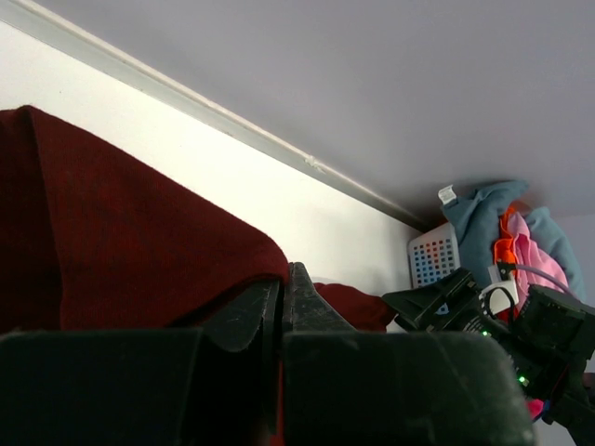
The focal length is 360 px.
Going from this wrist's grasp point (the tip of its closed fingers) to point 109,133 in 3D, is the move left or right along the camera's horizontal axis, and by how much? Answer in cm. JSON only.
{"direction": "left", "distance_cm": 15.0}

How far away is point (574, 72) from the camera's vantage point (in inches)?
13.92

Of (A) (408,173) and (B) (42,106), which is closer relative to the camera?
(B) (42,106)

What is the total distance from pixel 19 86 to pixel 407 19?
0.977 feet

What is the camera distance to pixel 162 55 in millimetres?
339

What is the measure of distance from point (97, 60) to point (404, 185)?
0.48 meters

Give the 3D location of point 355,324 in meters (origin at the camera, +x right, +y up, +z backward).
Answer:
(0.073, -0.128, -0.481)

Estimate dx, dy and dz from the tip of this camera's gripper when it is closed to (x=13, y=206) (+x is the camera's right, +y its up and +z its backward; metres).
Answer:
(-0.146, 0.028, -0.040)

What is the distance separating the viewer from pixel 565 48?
12.79 inches

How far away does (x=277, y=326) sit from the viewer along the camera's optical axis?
0.280 feet

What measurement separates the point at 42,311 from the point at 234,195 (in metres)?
0.23

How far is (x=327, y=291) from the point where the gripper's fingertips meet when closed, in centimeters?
31.8

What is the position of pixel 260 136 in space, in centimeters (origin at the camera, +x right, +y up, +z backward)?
(-5.0, 11.7, -46.0)

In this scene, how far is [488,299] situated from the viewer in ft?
1.51

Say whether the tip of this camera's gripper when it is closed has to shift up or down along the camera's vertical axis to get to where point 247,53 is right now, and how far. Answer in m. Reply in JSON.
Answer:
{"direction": "up", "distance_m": 0.179}

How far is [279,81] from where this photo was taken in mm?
375

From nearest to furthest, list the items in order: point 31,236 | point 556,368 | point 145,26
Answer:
point 31,236 < point 145,26 < point 556,368

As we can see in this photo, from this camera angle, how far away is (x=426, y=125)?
449 mm

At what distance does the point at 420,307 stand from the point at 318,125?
267 millimetres

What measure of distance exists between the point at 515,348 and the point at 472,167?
27.6 cm

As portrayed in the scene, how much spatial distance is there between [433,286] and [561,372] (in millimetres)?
161

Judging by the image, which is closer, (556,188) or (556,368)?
(556,368)

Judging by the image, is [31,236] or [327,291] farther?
[327,291]

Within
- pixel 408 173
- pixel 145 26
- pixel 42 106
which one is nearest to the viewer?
pixel 42 106

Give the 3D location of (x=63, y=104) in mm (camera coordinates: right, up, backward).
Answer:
(-179, 94, -272)

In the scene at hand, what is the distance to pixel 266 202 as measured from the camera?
0.42 metres

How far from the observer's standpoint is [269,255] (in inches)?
5.85
